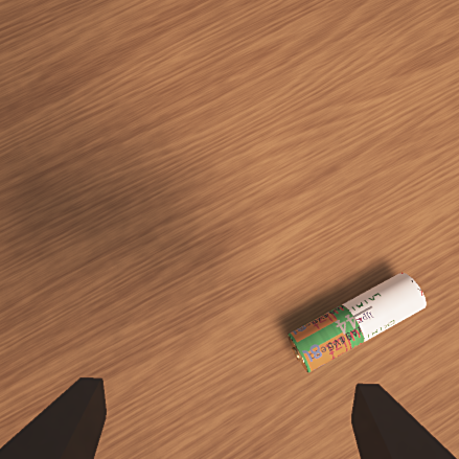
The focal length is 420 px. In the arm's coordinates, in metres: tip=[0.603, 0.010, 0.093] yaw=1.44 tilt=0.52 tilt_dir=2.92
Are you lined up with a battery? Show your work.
Battery: pixel (356, 321)
Where the gripper would land: (220, 344)
Gap right in the picture: about 0.067 m
Gap up in the picture: about 0.015 m
Picture right, in the arm's axes = (cos(yaw), sin(yaw)) = (cos(1.44), sin(1.44)) = (0.130, 0.991)
Picture up, in the arm's axes = (-sin(yaw), cos(yaw)) = (-0.991, 0.130)
Move = gap right * picture right + gap up * picture up = 0.067 * (0.130, 0.991) + 0.015 * (-0.991, 0.130) = (-0.006, 0.068) m
Target = tip + move = (0.603, 0.010) + (-0.006, 0.068) = (0.597, 0.078) m
Distance to move = sqrt((-0.006)^2 + 0.068^2) = 0.068 m
Lined up (within 0.02 m)? 0.068 >= 0.02, so no
